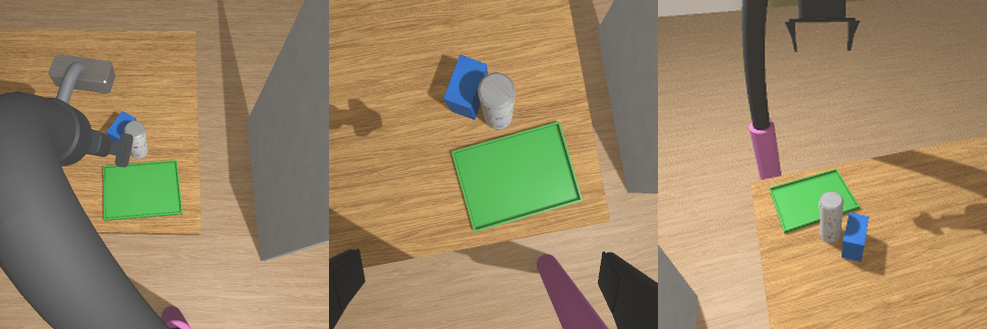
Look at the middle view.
Q1. What horizontal-and-vertical displacement aligns the gripper with the box at 465,87?
A1. left by 0.058 m, then up by 0.081 m

Q2. how far is the can at 497,100 in front of gripper along the direction its pointing
A2. 0.293 m

Q3. Looking down the gripper's axis, how far ahead of the tips is the box at 465,87?
A3. 0.365 m

